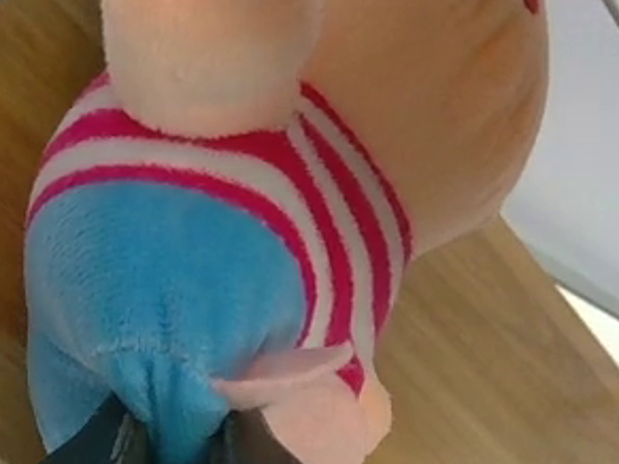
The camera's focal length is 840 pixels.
For this image, determine the depth of the point at <88, 354>. Roughly is fine.
=> 5 inches
How far does the point at <24, 460> lie from the point of view of this shot? Roughly is fine.
=> 6 inches
What's the straight distance from the point at <222, 247> over to the point at <88, 354>? Roughly is fine.
=> 1 inch
